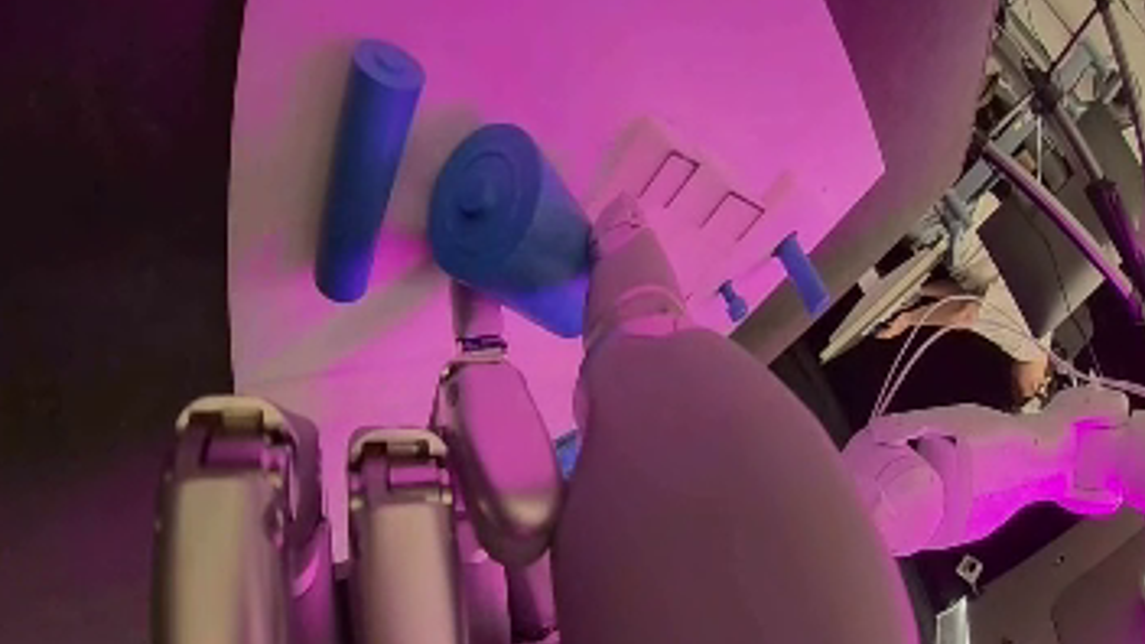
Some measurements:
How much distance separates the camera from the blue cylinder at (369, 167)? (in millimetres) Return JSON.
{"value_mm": 83}
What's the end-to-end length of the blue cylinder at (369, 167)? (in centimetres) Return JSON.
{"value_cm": 5.4}
